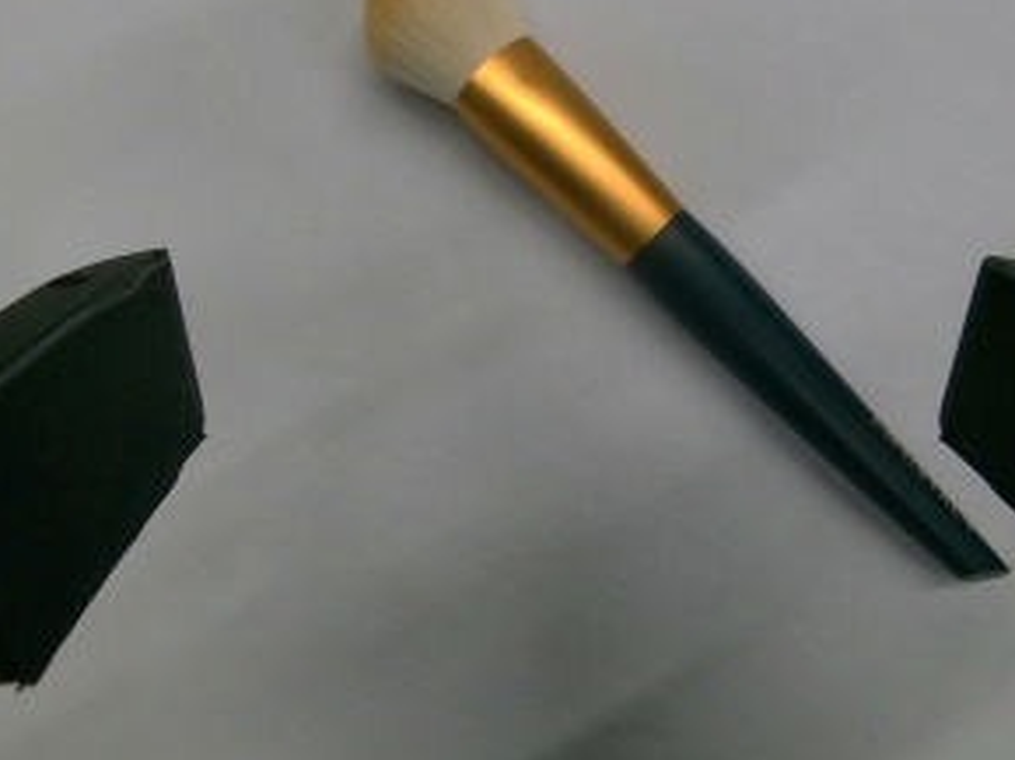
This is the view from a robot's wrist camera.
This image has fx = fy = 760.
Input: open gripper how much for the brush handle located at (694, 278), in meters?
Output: 0.013 m.
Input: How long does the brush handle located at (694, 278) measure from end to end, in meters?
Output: 0.096 m.
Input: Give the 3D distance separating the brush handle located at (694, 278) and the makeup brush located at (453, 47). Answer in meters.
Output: 0.063 m.
